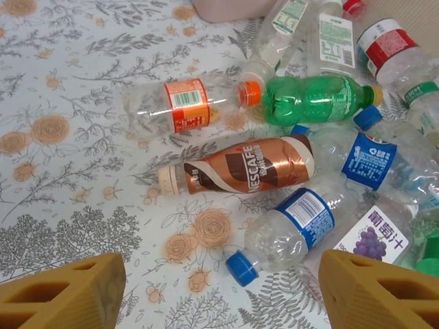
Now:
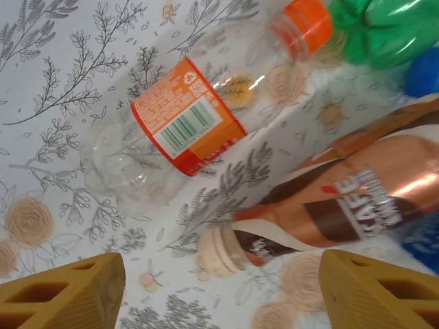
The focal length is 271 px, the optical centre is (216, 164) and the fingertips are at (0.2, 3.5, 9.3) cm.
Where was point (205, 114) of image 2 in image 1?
[196, 97]
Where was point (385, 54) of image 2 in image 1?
[279, 116]
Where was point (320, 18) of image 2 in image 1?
[257, 92]
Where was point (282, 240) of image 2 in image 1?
[208, 173]
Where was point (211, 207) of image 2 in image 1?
[171, 163]
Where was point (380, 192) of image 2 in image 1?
[260, 154]
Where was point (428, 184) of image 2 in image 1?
[283, 165]
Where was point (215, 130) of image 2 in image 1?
[197, 106]
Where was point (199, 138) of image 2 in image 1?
[189, 106]
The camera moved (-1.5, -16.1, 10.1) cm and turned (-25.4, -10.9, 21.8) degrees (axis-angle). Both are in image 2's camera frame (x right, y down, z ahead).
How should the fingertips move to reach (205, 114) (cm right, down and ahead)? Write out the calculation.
In image 1: (196, 97)
Lens distortion: small
Without the rotation = (196, 97) rotated by (25.4, 10.9, -21.8) degrees = (193, -48)
Parallax in y = -48 − 114 = -162 px
Pixels from centre = -48 − 164 = -212 px
Depth = (focal length × move down − pixels from centre × move ahead) / parallax = (271 × (-16.1) − (-212) × 10.1) / (-162) = (-4363.1 − (-2141.2)) / (-162) = -2221.9 / (-162) = 13.7 cm
Right of the camera = (x − centre x) × depth / focal length = (205 − 216) × 13.7 / 271 = -0.6 cm
Down from the camera = (y − centre y) × depth / focal length = (114 − 164) × 13.7 / 271 = -2.5 cm
From the fingertips = (right, down, depth) − fingertips = (-0.6, -2.5, 13.7) − (0.2, 3.5, 9.3) = (-0.8, -6.0, 4.4) cm
Between the fingers? no
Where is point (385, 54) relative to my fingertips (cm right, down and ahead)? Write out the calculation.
In image 1: (279, 116)
Lens distortion: small
Without the rotation = (279, 116) rotated by (25.4, 10.9, -21.8) degrees = (301, -76)
Parallax in y = -76 − 54 = -130 px
Pixels from centre = -76 − 164 = -240 px
Depth = (focal length × move down − pixels from centre × move ahead) / parallax = (271 × (-16.1) − (-240) × 10.1) / (-130) = (-4363.1 − (-2424)) / (-130) = -1939.1 / (-130) = 14.9 cm
Right of the camera = (x − centre x) × depth / focal length = (385 − 216) × 14.9 / 271 = 9.3 cm
Down from the camera = (y − centre y) × depth / focal length = (54 − 164) × 14.9 / 271 = -6.0 cm
From the fingertips = (right, down, depth) − fingertips = (9.3, -6.0, 14.9) − (0.2, 3.5, 9.3) = (9.1, -9.5, 5.6) cm
Between the fingers? no
